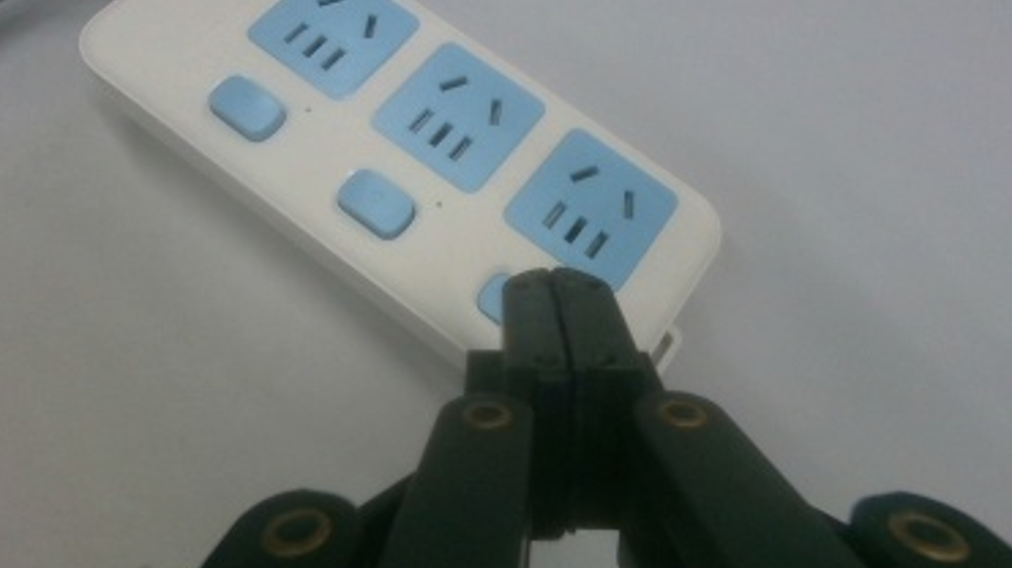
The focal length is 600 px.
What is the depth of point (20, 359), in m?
0.15
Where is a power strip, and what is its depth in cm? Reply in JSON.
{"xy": [429, 170], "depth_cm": 14.8}
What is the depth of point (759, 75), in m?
0.20
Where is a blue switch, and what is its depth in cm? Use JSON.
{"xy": [244, 105], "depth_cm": 14.7}
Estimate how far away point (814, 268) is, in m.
0.18
